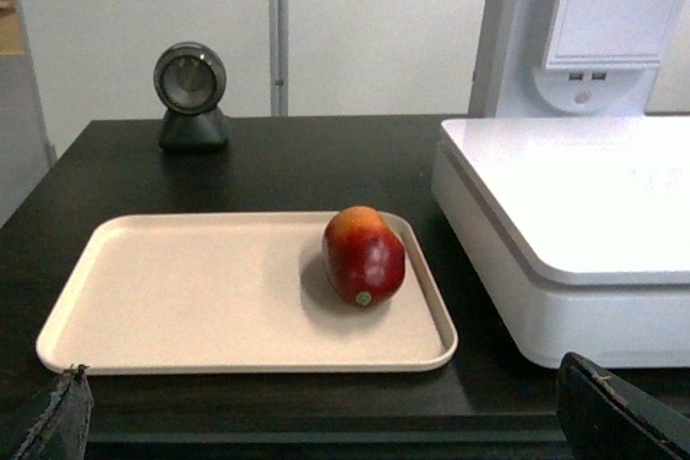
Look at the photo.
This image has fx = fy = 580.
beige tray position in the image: x=196, y=301
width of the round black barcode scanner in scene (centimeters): 8
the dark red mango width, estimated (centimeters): 6
